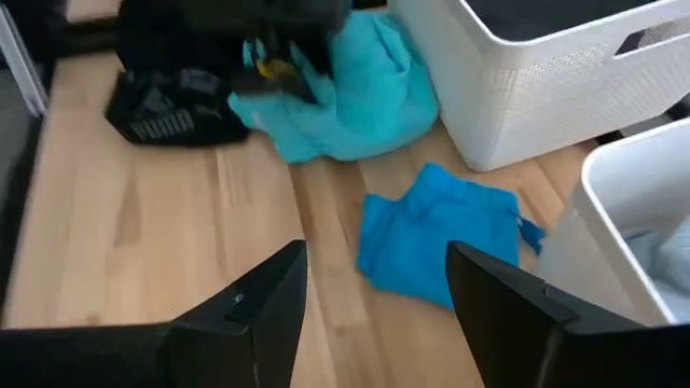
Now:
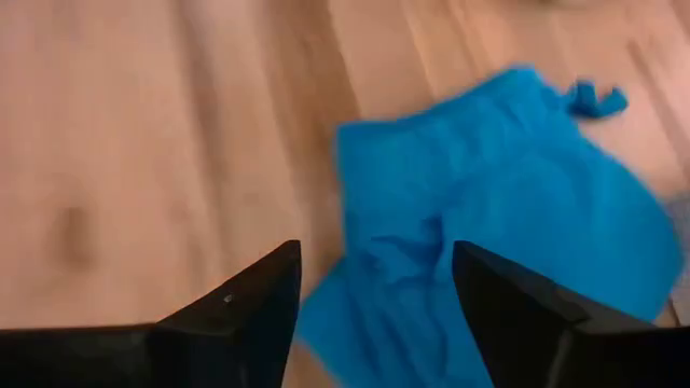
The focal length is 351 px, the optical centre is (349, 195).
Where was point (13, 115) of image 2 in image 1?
[228, 236]
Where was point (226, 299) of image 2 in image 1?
on the gripper
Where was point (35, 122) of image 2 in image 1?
[236, 239]
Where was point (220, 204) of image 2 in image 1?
[318, 274]
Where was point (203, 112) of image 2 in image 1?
[309, 232]
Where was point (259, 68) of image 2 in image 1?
[334, 211]
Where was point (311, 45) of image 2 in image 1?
[358, 199]
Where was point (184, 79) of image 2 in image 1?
[300, 217]
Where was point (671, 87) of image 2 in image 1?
[542, 211]
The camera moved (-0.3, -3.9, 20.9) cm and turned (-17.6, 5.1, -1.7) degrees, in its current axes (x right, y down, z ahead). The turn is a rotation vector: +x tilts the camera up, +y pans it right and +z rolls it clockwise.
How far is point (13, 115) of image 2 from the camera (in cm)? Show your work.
Match in image 1: (228, 236)
Lens distortion: small
Without the rotation = (228, 236) rotated by (17.6, -5.1, 1.7) degrees = (190, 122)
Shift in x = 190 − 13 = 177 px
Pixels from centre = 190 − 349 = -159 px
Depth = (focal length × move right − pixels from centre × move ahead) ÷ shift = (351 × (-0.3) − (-159) × 20.9) ÷ 177 = (-105.3 − (-3323.1)) ÷ 177 = 3217.8 ÷ 177 = 18.2 cm
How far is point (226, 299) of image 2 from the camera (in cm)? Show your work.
Match in image 1: it moves with the camera, so can't triangulate
Estimated depth ≈ 6.7 cm
